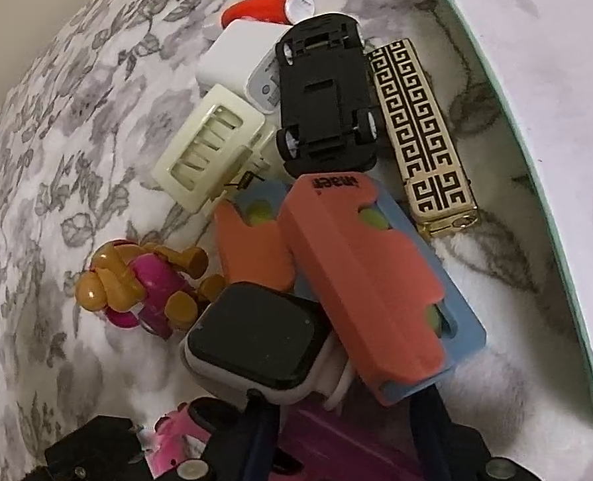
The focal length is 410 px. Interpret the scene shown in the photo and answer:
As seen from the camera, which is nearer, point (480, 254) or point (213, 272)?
point (480, 254)

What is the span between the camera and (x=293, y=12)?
180 millimetres

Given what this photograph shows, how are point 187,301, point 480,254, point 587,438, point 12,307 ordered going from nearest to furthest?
point 587,438, point 480,254, point 187,301, point 12,307

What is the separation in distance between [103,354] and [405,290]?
179mm

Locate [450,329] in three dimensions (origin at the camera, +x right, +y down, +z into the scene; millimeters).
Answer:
(42, 24, 104)

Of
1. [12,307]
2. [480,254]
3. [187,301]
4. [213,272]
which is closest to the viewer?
[480,254]

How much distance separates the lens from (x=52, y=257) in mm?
271

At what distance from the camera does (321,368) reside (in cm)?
10.4

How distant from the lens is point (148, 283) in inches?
5.91

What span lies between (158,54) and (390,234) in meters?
0.244

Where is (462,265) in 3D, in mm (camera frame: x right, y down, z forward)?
(53, 7, 123)

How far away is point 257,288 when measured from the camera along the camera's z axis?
0.402 feet

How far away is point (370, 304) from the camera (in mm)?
99

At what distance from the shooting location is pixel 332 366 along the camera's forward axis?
0.344 ft

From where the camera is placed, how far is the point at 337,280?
10.4 cm

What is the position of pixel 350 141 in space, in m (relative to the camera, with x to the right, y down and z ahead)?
(0.018, -0.034, 0.135)

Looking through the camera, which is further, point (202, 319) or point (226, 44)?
point (226, 44)

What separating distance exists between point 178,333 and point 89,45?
1.242ft

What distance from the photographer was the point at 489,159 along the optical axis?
12.8cm

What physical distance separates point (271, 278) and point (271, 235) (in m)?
0.016

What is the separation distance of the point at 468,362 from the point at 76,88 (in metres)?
0.415

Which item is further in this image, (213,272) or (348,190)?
(213,272)
